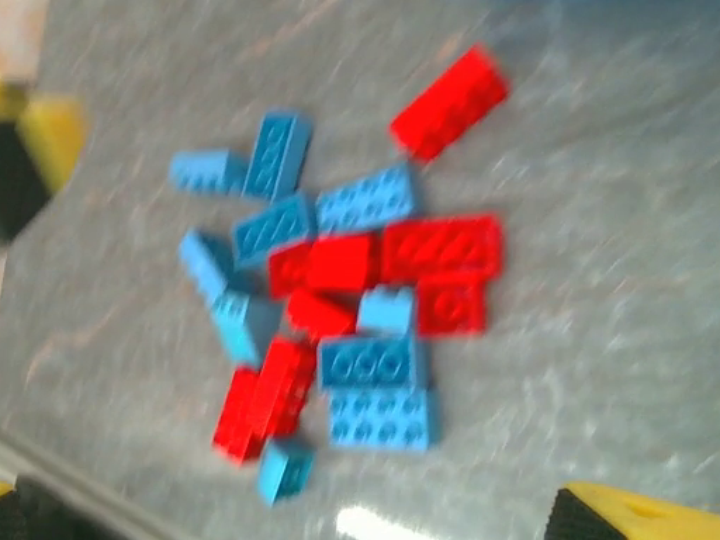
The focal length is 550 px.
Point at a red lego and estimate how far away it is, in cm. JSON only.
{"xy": [471, 86], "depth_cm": 29.6}
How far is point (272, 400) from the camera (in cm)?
35.5
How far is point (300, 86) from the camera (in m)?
0.412
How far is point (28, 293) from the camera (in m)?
0.629
